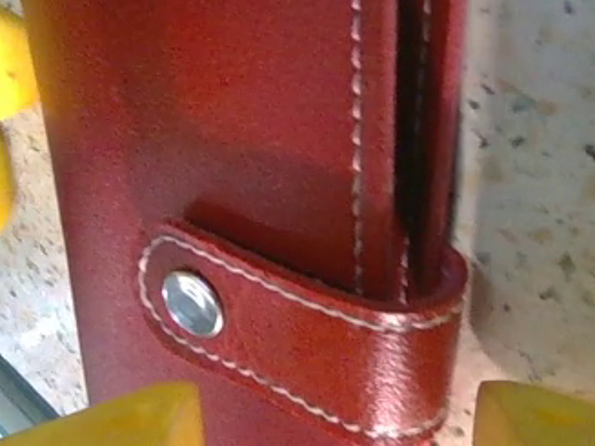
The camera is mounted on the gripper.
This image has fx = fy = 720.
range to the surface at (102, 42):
97 mm
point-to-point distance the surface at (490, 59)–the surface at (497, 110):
6 mm
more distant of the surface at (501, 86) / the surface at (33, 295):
the surface at (33, 295)
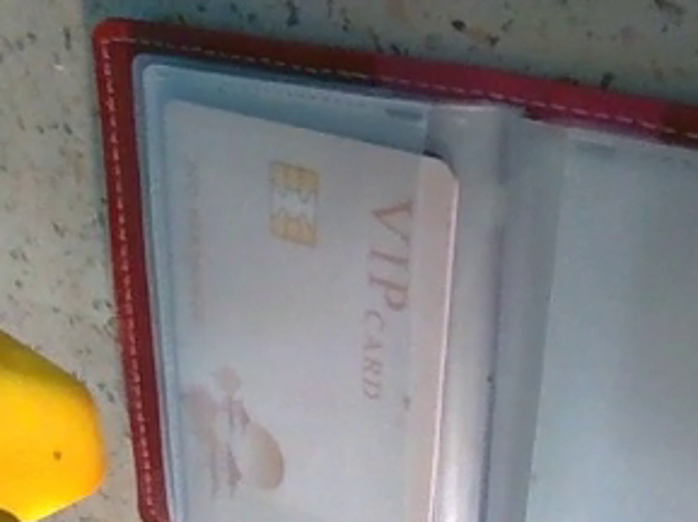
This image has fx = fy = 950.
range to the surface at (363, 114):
126 mm
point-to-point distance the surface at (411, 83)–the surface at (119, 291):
79 mm
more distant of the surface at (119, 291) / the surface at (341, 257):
the surface at (119, 291)
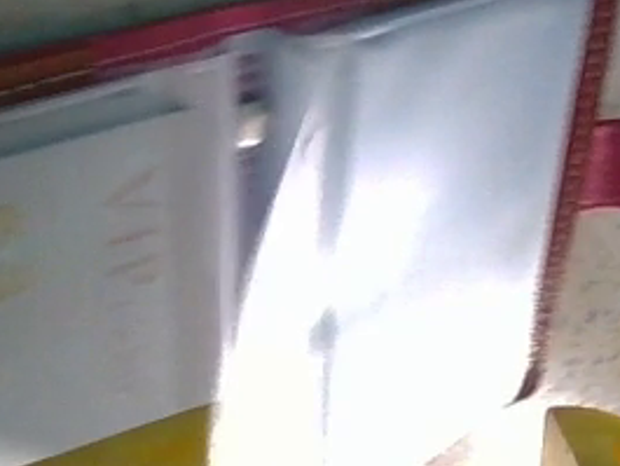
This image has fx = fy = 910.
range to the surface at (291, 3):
116 mm
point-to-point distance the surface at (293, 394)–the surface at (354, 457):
30 mm
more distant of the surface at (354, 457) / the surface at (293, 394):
the surface at (354, 457)
